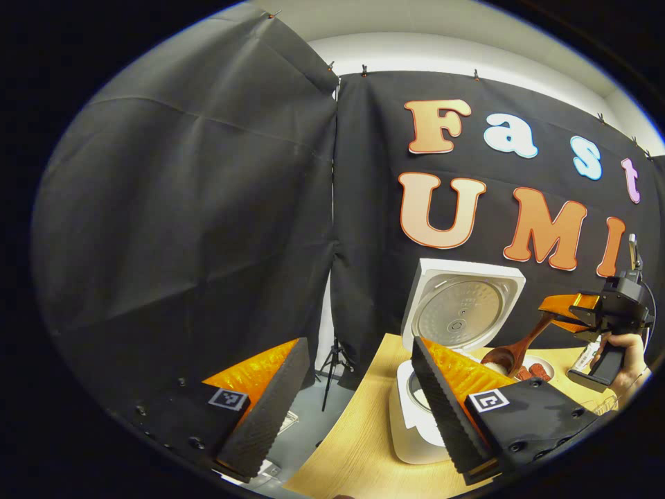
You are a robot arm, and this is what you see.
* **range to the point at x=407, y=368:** 392 mm
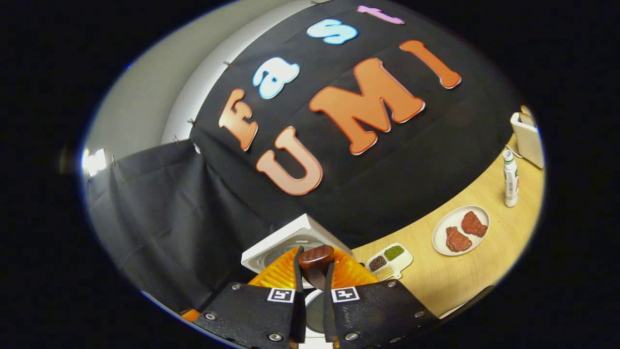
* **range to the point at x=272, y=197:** 865 mm
